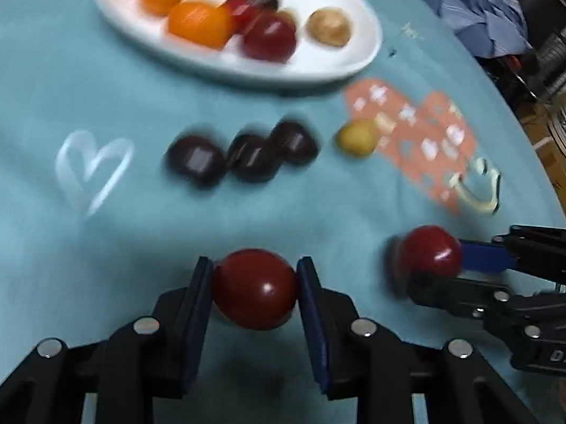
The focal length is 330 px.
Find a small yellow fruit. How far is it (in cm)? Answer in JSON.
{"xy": [358, 138], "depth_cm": 20.7}
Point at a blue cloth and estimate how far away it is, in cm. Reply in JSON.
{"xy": [485, 18], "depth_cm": 75.0}
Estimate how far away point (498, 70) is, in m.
0.73
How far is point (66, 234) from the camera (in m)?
0.14
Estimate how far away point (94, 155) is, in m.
0.17
